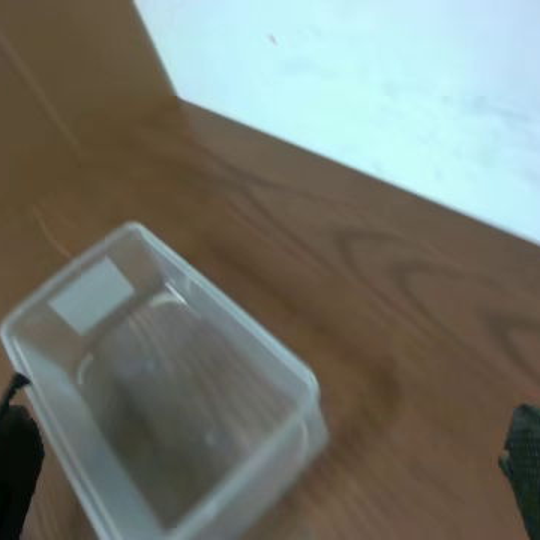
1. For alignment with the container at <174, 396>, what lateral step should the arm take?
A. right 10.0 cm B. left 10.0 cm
B.
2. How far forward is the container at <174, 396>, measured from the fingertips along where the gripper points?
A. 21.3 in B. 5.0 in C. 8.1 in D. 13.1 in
D.
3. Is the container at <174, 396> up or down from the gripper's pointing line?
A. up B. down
B.
